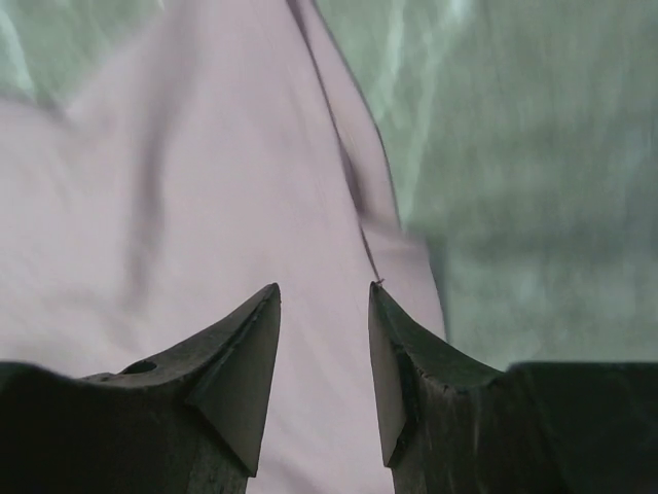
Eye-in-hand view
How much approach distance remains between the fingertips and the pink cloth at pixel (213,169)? 0.102 metres more.
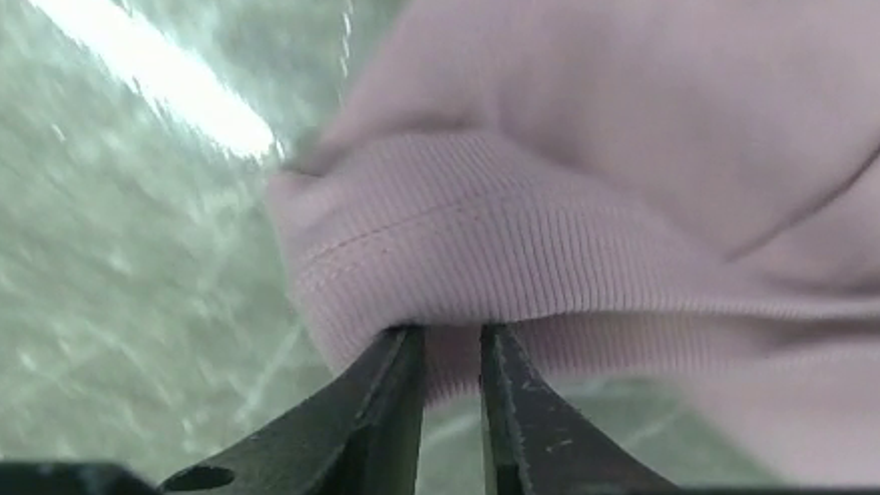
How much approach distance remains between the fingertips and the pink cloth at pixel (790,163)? 0.049 metres more.
